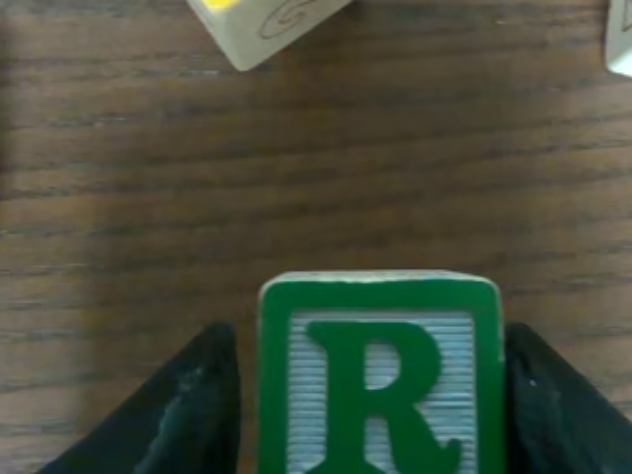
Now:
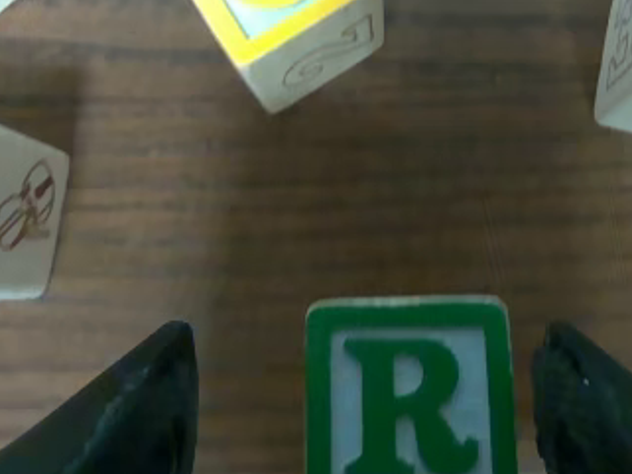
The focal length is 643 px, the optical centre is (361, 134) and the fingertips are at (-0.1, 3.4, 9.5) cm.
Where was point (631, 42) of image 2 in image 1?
out of view
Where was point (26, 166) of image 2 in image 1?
out of view
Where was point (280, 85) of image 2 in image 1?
[256, 36]
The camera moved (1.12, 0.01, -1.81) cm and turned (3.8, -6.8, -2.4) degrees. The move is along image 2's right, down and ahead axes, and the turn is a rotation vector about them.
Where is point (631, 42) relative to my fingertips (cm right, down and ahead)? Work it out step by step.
In image 1: out of view, so can't triangulate
Depth ≈ 11.3 cm
Right of the camera = (x - centre x) * depth / focal length = (631 - 361) * 11.3 / 643 = 4.7 cm
Down from the camera = (y - centre y) * depth / focal length = (42 - 134) * 11.3 / 643 = -1.6 cm
From the fingertips = (right, down, depth) - fingertips = (4.7, -1.6, 11.3) - (-0.1, 3.4, 9.5) = (4.8, -5.0, 1.8) cm
Between the fingers? no
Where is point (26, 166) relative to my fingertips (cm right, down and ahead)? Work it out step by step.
In image 1: out of view, so can't triangulate
Depth ≈ 11.7 cm
Right of the camera = (x - centre x) * depth / focal length = (26 - 361) * 11.7 / 643 = -6.1 cm
Down from the camera = (y - centre y) * depth / focal length = (166 - 134) * 11.7 / 643 = 0.6 cm
From the fingertips = (right, down, depth) - fingertips = (-6.1, 0.6, 11.7) - (-0.1, 3.4, 9.5) = (-6.0, -2.8, 2.2) cm
Between the fingers? no
